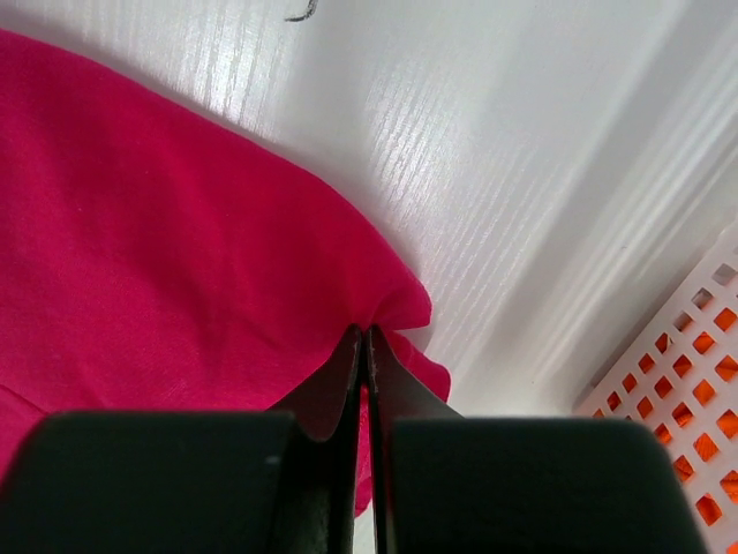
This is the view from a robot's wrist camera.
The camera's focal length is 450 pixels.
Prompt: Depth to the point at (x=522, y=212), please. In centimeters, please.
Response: 15.8 cm.

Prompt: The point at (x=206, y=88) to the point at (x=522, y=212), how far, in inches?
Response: 4.3 in.

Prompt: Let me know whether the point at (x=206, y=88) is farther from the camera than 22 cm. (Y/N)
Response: N.

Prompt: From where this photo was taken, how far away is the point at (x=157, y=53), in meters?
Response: 0.120 m.

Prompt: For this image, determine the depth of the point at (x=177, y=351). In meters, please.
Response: 0.149 m.

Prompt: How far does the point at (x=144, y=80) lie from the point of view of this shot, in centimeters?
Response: 12.3 cm.

